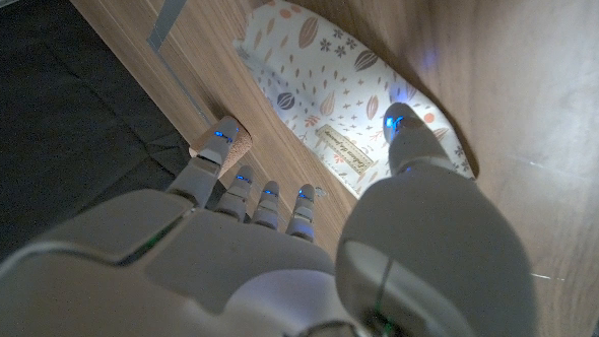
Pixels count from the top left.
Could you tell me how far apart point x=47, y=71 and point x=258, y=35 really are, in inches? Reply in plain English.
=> Point x=258, y=35 lies at a distance from point x=47, y=71 of about 27.8 inches.
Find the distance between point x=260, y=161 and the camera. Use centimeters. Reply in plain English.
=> Looking through the camera, point x=260, y=161 is about 39.8 centimeters away.
